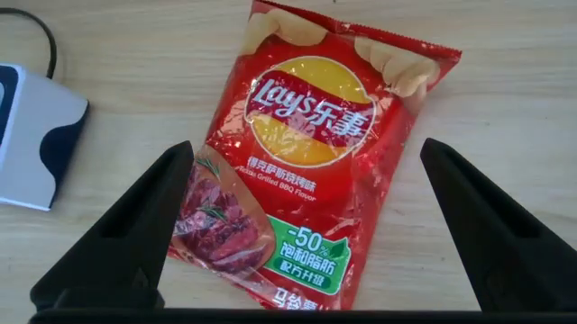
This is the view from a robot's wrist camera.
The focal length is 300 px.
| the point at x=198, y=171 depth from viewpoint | 18.4 cm |
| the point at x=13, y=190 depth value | 21.6 cm |
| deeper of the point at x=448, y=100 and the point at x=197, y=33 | The point at x=197, y=33 |
